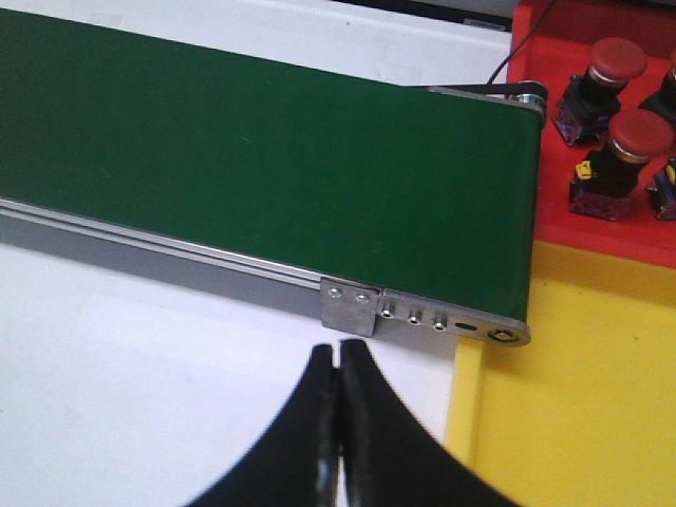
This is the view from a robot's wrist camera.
Distance between end-effector fingertips and the red button located at (618, 58), in cm? Tell me briefly. Answer: About 34.5 centimeters.
To line the hand up with the red tray located at (555, 55), how far left or right, and how far up or down, in cm? Answer in a sentence. Answer: Go 19.1 centimeters right and 6.2 centimeters up.
How far forward is the red tray located at (555, 55), measured from the fingertips along where the gripper points, in cm? Answer in a sentence. Answer: It's 40.1 centimeters.
